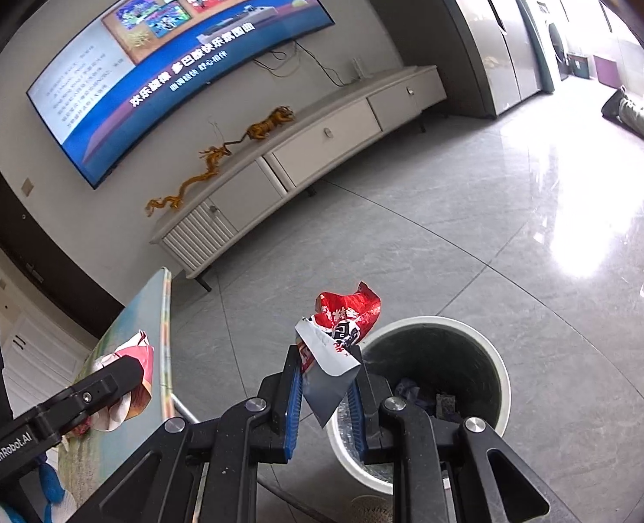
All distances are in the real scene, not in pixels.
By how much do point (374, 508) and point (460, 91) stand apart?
1.886 m

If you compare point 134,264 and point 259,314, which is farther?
point 134,264

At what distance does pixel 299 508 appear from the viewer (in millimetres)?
337

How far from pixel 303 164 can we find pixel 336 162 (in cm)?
17.6

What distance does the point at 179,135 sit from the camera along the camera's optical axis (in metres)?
1.104

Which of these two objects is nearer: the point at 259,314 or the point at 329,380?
the point at 329,380

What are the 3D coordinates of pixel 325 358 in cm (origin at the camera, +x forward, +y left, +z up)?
(10.0, -0.1, -3.8)

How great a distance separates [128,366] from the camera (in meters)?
0.107

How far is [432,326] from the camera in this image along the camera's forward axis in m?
0.354

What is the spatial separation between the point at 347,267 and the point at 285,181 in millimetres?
562

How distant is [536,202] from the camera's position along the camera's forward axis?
69.6 cm

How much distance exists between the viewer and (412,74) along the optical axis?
1.160 metres

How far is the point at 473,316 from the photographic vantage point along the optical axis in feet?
1.903

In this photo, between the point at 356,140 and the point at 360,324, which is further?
the point at 356,140

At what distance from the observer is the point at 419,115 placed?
1.375 meters

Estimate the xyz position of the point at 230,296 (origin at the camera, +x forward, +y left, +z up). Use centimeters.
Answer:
(113.5, 40.7, -15.1)

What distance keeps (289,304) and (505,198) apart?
0.877 metres

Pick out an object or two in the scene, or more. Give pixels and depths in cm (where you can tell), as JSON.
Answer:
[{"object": "slipper", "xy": [365, 521]}, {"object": "snack bag", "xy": [128, 401], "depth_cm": 10.3}]
